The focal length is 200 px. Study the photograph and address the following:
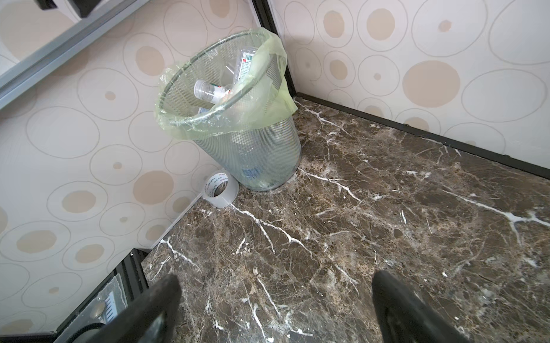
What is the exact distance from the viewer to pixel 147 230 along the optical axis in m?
0.625

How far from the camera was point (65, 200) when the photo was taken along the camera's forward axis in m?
0.458

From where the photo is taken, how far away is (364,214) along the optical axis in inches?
16.78

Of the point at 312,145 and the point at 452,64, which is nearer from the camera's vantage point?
the point at 452,64

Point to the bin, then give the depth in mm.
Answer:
(269, 154), 447 mm

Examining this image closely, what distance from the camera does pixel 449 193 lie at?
0.388 metres

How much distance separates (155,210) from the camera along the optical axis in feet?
2.024

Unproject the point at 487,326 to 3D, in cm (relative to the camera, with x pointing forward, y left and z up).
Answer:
(28.6, -30.7, -21.1)

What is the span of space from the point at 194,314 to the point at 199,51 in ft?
1.875

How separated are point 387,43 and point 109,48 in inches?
22.70

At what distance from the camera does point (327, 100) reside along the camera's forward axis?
2.210 feet

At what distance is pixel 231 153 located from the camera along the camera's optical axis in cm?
41.1

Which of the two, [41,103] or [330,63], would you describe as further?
[330,63]

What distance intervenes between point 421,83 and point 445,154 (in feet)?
0.508

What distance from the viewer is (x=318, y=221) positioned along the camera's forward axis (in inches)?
17.87

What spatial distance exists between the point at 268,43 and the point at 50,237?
2.085 feet

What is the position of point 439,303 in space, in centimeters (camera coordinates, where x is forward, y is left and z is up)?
(31.7, -26.2, -19.7)

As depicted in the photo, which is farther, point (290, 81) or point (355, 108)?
point (290, 81)
